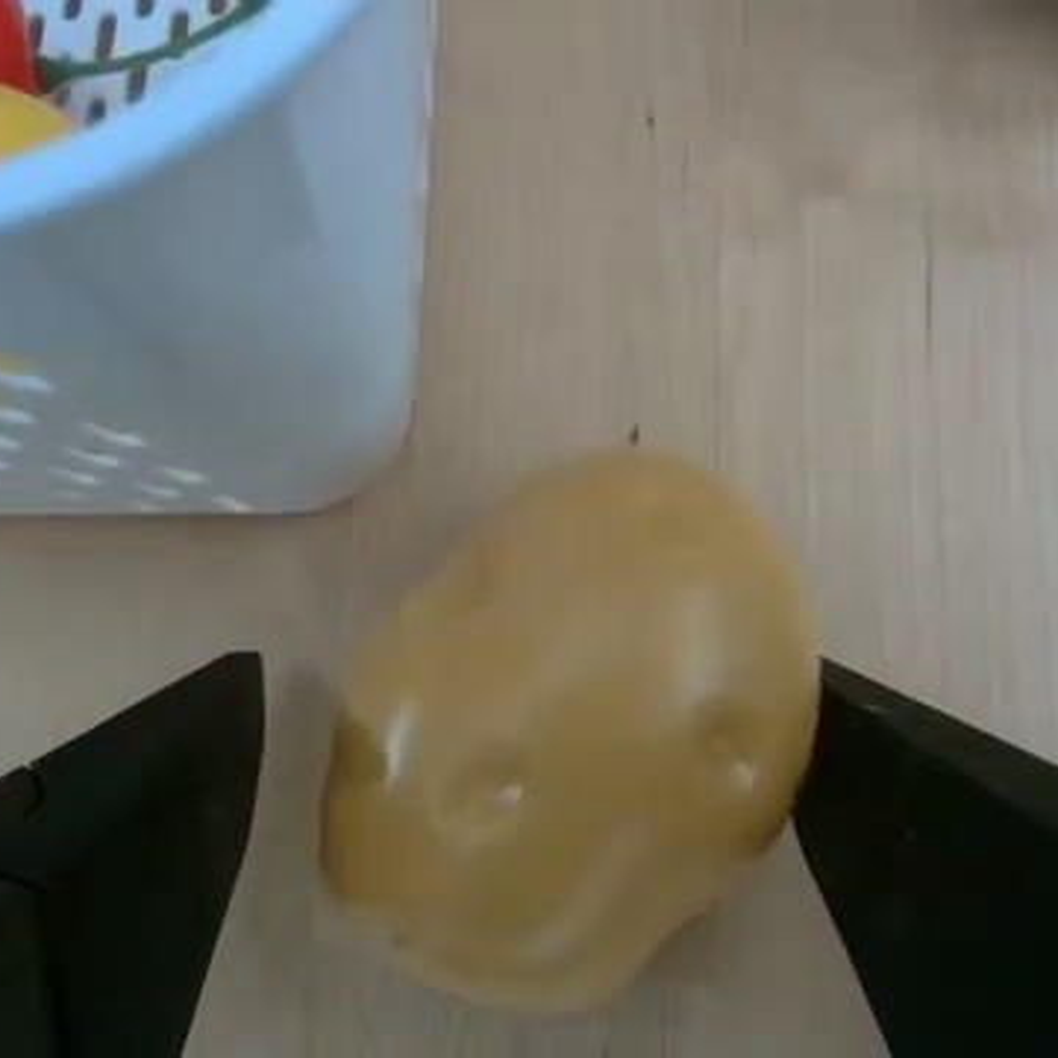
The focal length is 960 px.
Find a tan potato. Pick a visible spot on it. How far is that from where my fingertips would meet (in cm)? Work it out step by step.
Where the fingertips would meet: at (520, 705), depth ≈ 11.0 cm
Tan potato: at (565, 721), depth ≈ 8.3 cm
Forward = object depth − fingertip depth = 8.3 − 11.0 = -2.7 cm
Right of the fingertips ≈ 0.2 cm
Down from the fingertips ≈ -0.3 cm
Distance = √(forward² + right² + down²) = √((-2.7)² + 0.2² + (-0.3)²) = 2.7 cm
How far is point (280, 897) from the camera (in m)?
0.110
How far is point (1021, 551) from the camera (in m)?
0.112
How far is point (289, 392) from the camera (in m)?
0.077
